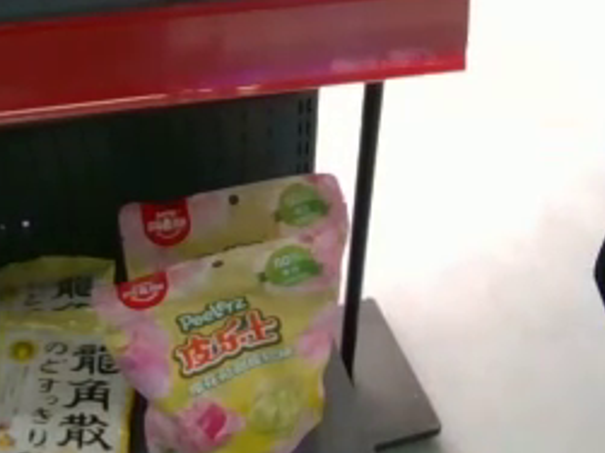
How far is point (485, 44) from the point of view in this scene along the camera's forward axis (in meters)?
2.193

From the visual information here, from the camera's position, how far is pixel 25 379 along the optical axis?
66.2 cm

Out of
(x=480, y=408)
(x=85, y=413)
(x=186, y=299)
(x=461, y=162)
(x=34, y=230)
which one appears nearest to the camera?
(x=186, y=299)

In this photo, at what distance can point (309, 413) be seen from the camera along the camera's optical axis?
0.647 m

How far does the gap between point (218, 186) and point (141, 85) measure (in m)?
0.464

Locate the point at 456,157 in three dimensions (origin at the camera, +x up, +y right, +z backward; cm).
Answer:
(15.1, 35.0, -186.0)

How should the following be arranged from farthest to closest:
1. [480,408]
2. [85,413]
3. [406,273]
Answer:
[406,273], [480,408], [85,413]

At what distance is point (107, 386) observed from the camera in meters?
0.666

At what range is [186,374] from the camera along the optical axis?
0.563 meters

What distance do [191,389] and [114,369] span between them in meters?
0.148

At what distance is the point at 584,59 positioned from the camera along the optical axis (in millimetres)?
2178

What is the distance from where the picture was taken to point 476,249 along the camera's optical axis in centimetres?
164.8

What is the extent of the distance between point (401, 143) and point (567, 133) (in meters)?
0.401

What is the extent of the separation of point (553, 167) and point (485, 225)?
0.271 metres

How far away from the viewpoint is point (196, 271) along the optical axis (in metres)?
0.530

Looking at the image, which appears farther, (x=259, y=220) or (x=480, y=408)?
(x=480, y=408)

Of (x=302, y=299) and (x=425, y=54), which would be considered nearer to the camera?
(x=425, y=54)

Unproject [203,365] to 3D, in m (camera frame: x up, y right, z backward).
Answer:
(-0.102, -0.071, -0.566)

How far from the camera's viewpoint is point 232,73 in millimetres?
344

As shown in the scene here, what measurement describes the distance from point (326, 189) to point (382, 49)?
25.8 cm

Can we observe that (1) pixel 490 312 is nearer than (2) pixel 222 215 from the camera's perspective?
No

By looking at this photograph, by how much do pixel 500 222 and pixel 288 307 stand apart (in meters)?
1.226

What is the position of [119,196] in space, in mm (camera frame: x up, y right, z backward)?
(28, -181, -779)
